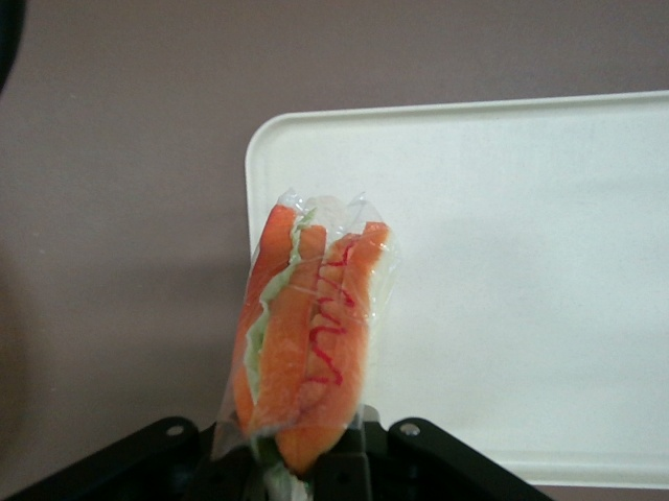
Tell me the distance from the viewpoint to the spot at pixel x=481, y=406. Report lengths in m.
About 0.294 m
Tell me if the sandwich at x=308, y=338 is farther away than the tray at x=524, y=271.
Nope
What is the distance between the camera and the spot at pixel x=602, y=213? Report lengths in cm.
About 27.1 cm
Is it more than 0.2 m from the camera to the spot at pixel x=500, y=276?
Yep
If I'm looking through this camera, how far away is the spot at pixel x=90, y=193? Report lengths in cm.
About 30.8 cm
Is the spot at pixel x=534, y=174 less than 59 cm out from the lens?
Yep
